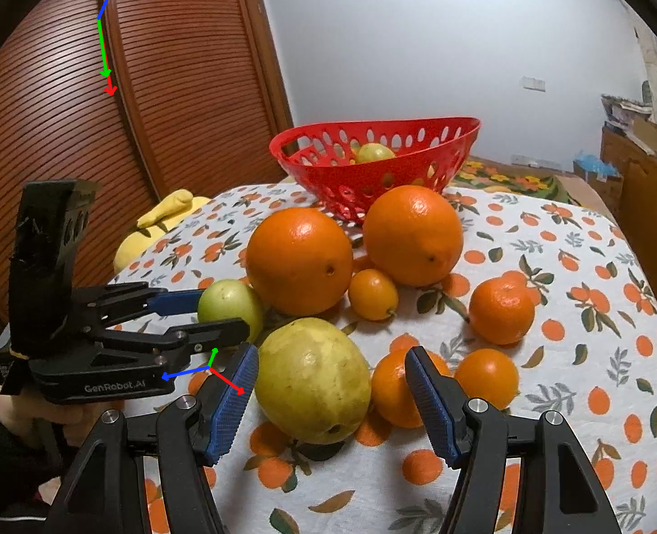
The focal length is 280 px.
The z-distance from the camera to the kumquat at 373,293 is 184 millimeters.
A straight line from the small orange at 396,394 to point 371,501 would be 59 millimeters long.
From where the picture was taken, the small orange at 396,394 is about 121 millimeters away.
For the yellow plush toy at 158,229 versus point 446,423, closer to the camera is point 446,423.
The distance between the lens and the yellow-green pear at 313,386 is 109 millimeters.
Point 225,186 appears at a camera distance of 1079 millimeters.
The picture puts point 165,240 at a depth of 413 millimeters.
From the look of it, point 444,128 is 323 millimeters from the camera.
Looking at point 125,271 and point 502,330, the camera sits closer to point 502,330.
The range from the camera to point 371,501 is 101 millimeters.
